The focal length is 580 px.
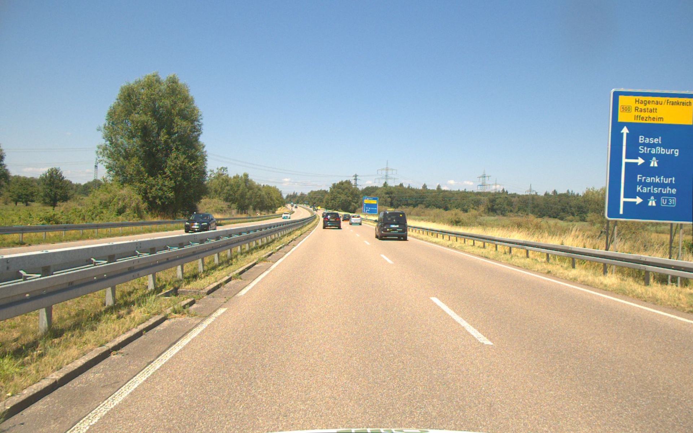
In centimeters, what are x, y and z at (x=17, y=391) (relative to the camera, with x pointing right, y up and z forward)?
(-261, -132, 453)

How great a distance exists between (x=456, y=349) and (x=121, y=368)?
3.58 metres

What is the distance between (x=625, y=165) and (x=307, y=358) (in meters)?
13.4

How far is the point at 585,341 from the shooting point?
7.29m

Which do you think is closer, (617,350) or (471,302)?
(617,350)

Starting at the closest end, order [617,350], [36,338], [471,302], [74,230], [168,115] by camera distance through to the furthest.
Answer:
1. [36,338]
2. [617,350]
3. [471,302]
4. [74,230]
5. [168,115]

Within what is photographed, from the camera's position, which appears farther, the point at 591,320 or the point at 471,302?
the point at 471,302

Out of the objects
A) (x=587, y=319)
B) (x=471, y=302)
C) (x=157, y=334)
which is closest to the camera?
(x=157, y=334)

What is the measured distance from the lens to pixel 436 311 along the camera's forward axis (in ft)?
30.8

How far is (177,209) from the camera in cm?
6225

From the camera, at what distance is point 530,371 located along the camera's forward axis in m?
5.81

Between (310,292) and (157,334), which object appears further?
(310,292)

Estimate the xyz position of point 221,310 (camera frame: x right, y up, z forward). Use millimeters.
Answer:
(-2029, -1445, 9034)

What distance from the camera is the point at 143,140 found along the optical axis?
188ft

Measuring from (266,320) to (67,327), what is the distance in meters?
2.60

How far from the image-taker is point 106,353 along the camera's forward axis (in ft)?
19.7

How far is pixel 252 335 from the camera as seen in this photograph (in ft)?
24.0

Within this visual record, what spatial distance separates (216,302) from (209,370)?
4533mm

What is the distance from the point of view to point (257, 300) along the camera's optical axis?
1016 cm

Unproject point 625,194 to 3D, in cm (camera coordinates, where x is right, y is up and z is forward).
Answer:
(769, 49, 1640)

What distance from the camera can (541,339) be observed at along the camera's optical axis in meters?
7.33

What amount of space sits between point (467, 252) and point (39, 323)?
66.3 ft

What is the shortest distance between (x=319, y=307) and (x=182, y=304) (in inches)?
85.9
